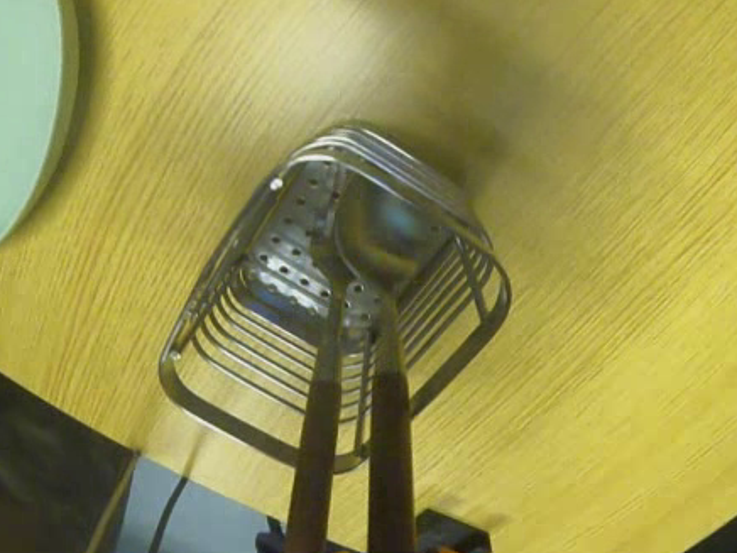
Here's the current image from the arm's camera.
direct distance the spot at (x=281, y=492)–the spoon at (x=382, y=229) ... 20.9 cm.
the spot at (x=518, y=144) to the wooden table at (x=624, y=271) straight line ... 8.8 cm.
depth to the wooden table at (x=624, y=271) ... 24.9 cm.
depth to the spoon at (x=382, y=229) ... 24.4 cm.
